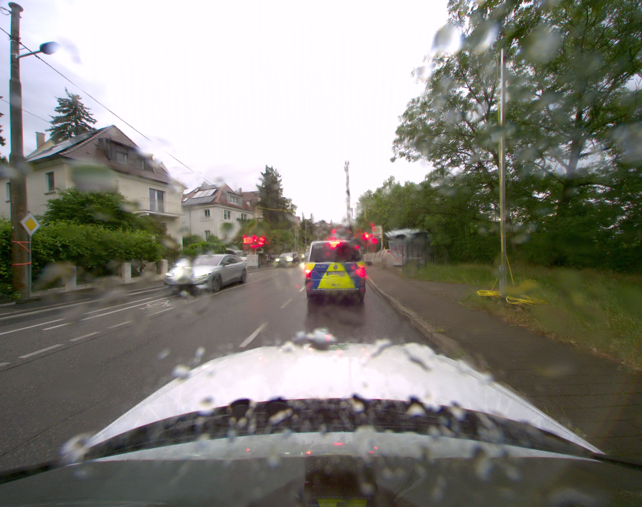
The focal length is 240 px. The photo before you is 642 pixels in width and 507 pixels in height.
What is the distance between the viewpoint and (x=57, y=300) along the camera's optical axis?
784 centimetres

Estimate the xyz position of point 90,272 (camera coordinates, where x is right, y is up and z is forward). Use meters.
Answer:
(-10.22, -0.87, 10.45)

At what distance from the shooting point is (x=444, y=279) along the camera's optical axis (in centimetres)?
1070

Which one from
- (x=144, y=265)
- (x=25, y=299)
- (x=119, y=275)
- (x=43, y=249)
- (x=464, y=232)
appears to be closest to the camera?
(x=25, y=299)

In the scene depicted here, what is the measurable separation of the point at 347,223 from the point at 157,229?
4248cm

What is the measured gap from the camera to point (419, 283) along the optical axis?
1052 cm

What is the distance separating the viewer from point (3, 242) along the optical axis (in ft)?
24.6

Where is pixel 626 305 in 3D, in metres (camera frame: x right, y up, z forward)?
(5.48, -0.96, 4.38)

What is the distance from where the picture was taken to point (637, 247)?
10.4 m

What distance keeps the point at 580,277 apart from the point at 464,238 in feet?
27.2

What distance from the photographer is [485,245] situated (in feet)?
53.2

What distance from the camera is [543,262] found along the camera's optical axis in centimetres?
1078

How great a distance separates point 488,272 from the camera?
12.2m

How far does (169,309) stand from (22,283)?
18.0 ft

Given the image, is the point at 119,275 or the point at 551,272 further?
the point at 119,275

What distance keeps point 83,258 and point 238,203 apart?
30923 mm

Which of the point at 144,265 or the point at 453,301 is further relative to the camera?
the point at 144,265

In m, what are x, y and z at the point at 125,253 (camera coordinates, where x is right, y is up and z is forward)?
(-10.02, -0.07, 12.02)

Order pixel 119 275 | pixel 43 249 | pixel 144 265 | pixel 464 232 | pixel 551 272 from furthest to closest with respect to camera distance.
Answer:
1. pixel 464 232
2. pixel 144 265
3. pixel 119 275
4. pixel 551 272
5. pixel 43 249

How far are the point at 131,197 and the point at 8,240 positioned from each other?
577 inches

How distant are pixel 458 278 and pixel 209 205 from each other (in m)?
33.5

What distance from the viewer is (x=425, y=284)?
1013cm

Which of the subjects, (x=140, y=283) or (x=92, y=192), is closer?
(x=140, y=283)
